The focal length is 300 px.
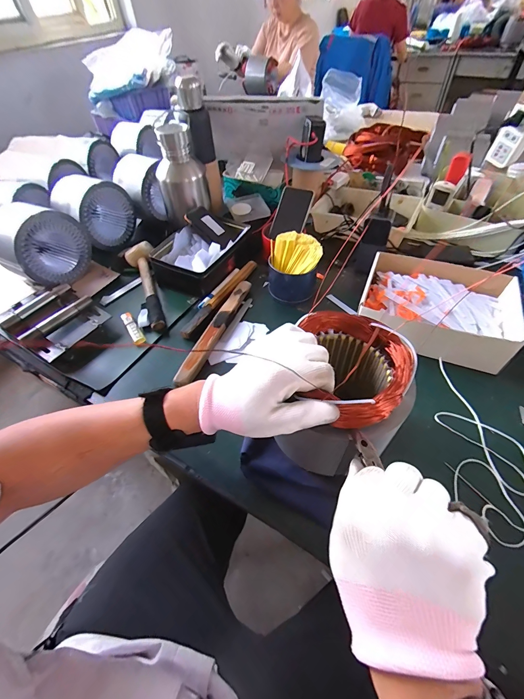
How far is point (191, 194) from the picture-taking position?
2.464ft

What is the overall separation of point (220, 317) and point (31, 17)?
1.97m

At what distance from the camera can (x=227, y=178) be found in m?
0.92

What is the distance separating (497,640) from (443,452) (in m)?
0.21

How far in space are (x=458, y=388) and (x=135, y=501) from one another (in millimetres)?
1126

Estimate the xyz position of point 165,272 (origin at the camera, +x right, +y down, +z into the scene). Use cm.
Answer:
(-21.7, -17.2, 68.4)

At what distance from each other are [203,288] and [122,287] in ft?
0.61

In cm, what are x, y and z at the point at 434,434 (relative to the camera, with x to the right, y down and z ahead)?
(24.9, 12.2, 43.9)

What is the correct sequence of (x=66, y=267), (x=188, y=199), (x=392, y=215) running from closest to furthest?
(x=392, y=215)
(x=66, y=267)
(x=188, y=199)

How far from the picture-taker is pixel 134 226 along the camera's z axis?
2.648 feet

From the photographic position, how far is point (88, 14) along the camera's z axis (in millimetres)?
1698

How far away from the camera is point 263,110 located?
29.85 inches

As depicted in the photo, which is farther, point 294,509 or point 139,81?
point 139,81

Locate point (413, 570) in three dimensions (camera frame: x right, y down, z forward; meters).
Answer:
(0.087, 0.127, 0.175)

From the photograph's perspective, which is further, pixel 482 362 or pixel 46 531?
pixel 46 531

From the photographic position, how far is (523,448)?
41.8cm

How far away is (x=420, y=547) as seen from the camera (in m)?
0.17

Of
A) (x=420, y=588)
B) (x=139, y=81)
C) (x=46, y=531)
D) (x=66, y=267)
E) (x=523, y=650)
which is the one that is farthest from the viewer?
(x=139, y=81)

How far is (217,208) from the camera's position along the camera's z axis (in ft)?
2.79

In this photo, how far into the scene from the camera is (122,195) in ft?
2.45

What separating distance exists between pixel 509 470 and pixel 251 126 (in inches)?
36.93

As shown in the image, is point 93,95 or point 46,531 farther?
point 93,95

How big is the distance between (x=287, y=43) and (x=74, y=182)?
5.632 feet
